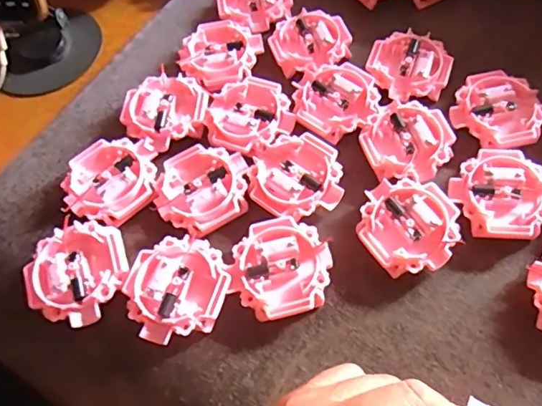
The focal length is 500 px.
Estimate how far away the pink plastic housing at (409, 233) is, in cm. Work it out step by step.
Opposite edges: (355, 228), (460, 228)
Actual size ≈ 5.8 cm
Apparent size = 460 - 355 = 105 px
Depth = focal length * actual size / apparent size = 500 * 5.8 / 105 = 27.6 cm
